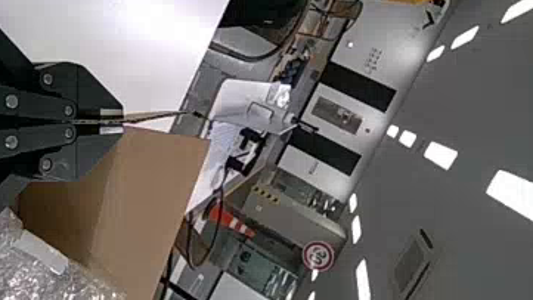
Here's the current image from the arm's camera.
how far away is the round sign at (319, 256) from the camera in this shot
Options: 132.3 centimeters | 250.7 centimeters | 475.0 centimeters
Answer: 475.0 centimeters
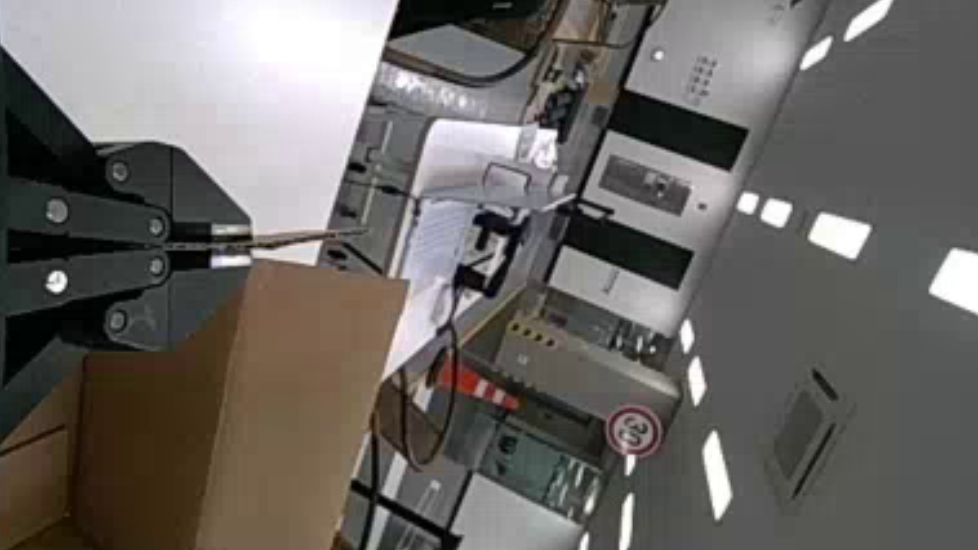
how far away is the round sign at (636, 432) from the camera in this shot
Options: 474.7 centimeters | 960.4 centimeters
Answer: 474.7 centimeters
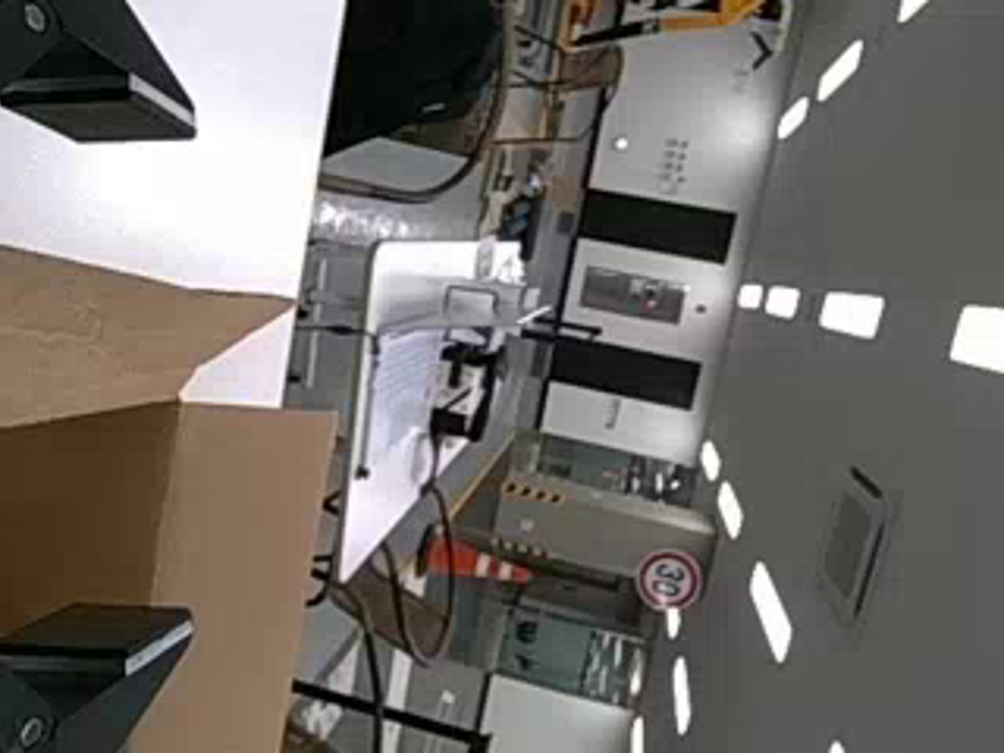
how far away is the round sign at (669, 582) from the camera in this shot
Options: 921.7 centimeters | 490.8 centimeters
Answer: 490.8 centimeters
